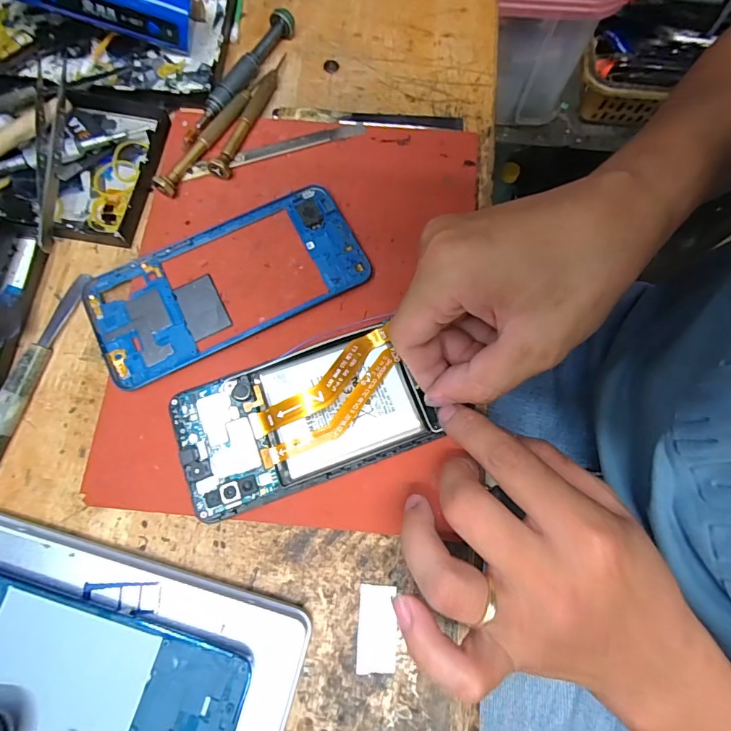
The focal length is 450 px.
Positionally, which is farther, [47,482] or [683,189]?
[47,482]

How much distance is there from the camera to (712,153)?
0.628 feet

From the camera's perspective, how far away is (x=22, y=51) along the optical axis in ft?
0.997

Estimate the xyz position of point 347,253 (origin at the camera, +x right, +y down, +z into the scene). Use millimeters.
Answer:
(-11, -68, 270)

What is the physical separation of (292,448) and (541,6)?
41.5 cm

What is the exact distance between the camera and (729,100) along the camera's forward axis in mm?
210

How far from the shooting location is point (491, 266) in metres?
0.179

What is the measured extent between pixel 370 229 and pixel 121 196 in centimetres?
15.8

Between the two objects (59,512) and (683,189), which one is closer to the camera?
(683,189)

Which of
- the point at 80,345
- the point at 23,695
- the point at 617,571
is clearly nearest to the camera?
the point at 617,571

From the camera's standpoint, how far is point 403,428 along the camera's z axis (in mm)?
235

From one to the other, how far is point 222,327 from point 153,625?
6.10 inches

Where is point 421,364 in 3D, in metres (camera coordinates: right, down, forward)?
(0.028, -0.001, 0.221)

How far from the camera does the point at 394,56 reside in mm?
317

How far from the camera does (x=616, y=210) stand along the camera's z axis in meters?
0.182

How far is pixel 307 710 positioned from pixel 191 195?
291mm

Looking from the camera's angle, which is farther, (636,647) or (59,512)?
(59,512)

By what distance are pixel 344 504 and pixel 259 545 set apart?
49 millimetres

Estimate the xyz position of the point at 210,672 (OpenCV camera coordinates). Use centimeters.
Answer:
(-7.3, 14.4, 21.0)

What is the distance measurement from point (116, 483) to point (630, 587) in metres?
0.243

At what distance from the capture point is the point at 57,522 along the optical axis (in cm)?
23.2

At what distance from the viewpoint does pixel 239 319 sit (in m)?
0.260

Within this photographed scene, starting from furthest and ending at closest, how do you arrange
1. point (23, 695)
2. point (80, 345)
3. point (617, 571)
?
point (80, 345), point (23, 695), point (617, 571)
